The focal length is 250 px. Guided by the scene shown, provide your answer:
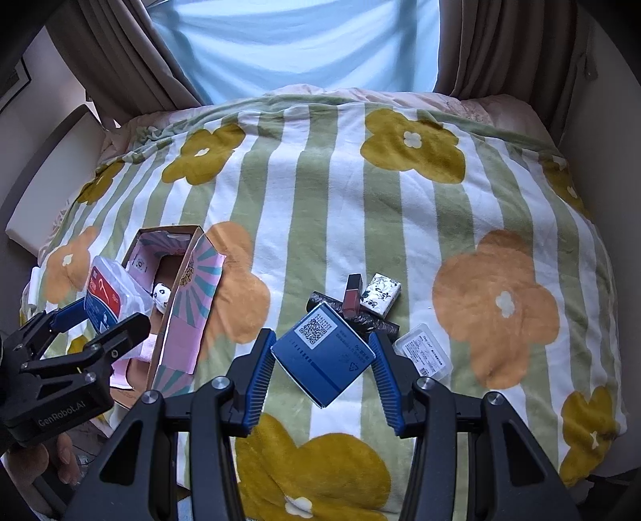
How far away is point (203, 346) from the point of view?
37.4 centimetres

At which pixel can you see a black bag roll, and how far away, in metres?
[373, 321], 0.356 metres

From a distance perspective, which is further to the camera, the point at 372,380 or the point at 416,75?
the point at 416,75

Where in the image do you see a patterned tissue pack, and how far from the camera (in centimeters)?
(381, 293), 37.2 centimeters

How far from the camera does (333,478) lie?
0.233 meters

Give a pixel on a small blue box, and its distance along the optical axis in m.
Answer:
(325, 355), 0.105 m

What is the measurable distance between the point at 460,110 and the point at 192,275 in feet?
2.745

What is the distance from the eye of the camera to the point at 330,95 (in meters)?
0.571

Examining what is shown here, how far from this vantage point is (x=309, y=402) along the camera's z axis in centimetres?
32.8

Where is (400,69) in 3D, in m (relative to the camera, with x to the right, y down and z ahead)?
(0.321, -0.821, 0.696)

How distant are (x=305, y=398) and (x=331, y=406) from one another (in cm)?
4.4

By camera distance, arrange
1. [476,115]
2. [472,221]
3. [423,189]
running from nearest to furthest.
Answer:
[472,221] < [423,189] < [476,115]

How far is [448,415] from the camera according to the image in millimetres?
58

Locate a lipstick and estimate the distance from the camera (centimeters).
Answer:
(353,295), 36.3 centimeters

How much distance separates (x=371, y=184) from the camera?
1.457 feet

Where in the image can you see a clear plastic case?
[423, 351]

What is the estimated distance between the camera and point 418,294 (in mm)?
385

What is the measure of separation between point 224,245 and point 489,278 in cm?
50.9

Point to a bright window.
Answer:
(297, 44)

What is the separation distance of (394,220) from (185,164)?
565mm

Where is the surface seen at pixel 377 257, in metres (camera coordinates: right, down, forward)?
(0.099, -0.026, 0.414)

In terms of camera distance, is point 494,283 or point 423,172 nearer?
point 494,283

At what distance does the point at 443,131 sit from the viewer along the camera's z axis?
0.483m
